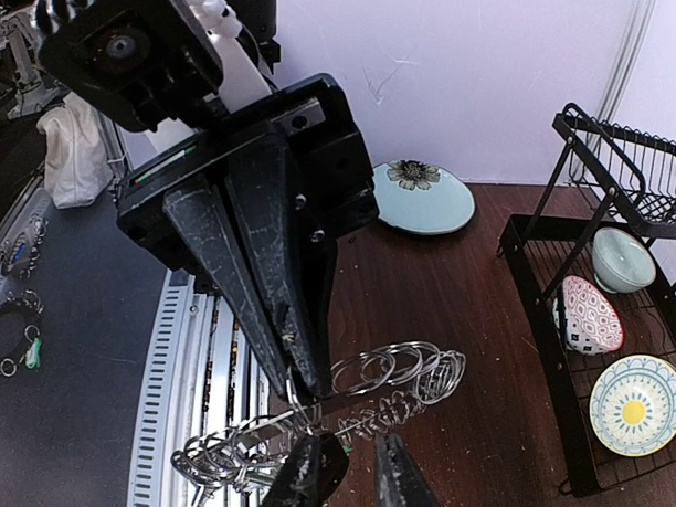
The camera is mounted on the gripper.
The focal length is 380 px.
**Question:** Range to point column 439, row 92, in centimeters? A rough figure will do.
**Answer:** Approx. 62 cm

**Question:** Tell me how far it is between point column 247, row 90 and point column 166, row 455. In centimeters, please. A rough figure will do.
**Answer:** Approx. 38 cm

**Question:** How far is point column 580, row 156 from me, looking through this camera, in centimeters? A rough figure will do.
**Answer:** Approx. 35 cm

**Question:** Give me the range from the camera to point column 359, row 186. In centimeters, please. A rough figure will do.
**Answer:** Approx. 16 cm

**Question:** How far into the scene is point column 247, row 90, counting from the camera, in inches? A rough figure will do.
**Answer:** Approx. 5 in

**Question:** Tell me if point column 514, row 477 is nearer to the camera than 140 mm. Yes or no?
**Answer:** No

